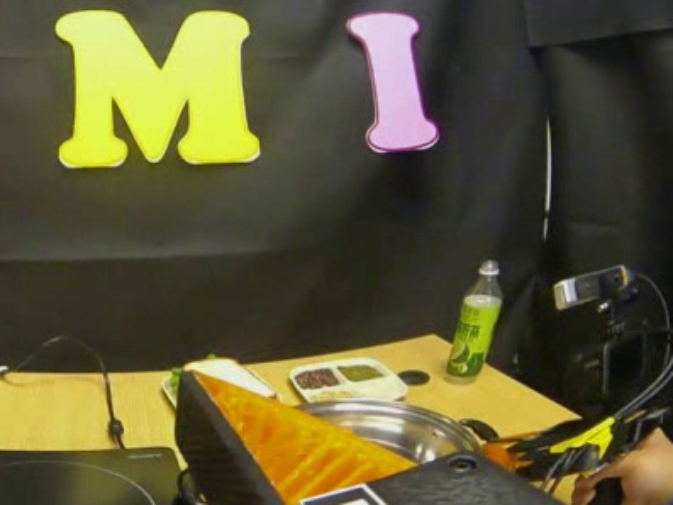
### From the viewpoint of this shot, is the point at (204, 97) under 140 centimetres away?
Yep.

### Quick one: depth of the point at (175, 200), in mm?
871 millimetres.

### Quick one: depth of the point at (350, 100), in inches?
38.6 inches.

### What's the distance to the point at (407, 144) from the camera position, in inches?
40.7 inches.

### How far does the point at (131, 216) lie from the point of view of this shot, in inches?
33.0 inches.

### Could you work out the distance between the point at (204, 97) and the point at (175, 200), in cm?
20.7 centimetres.

